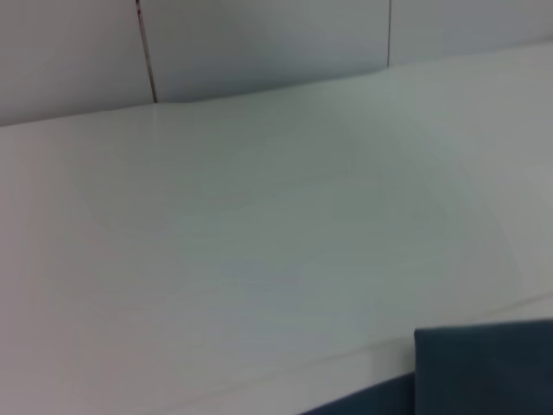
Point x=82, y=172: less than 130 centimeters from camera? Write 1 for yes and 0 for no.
1
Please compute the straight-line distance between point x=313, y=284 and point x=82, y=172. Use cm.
It comes to 34.2 centimeters.
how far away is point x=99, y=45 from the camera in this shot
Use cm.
Somewhere near 74.6 centimeters.
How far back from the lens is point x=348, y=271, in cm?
Roughly 40.7 centimeters.
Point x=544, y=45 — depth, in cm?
Roughly 96.9 centimeters from the viewpoint.
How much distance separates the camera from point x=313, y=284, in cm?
Close to 39.5 centimeters.
